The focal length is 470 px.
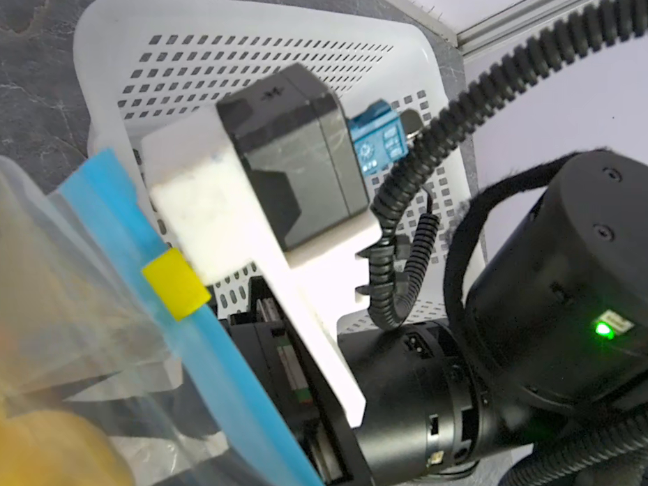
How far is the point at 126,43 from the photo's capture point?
25.1 centimetres

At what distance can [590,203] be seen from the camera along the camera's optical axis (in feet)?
0.43

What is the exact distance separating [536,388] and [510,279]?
0.03 metres

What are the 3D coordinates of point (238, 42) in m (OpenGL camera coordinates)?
(-0.053, 0.117, -0.310)

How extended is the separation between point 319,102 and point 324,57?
0.31 meters

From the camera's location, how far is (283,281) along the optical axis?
11.1 cm

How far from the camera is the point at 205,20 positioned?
0.897 ft

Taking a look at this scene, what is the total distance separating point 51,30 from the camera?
0.31 m

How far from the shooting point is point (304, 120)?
98 mm

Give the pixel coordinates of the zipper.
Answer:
[125, 217]

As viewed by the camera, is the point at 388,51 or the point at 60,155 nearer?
the point at 60,155

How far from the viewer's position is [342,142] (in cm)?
10.2

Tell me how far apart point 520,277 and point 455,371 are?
0.04 metres

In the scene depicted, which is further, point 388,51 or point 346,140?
point 388,51

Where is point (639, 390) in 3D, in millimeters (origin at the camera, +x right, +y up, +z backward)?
(93, -41, -133)

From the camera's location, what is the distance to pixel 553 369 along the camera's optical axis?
0.14 m

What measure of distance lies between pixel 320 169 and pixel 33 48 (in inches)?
11.19

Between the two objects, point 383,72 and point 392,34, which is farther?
point 383,72
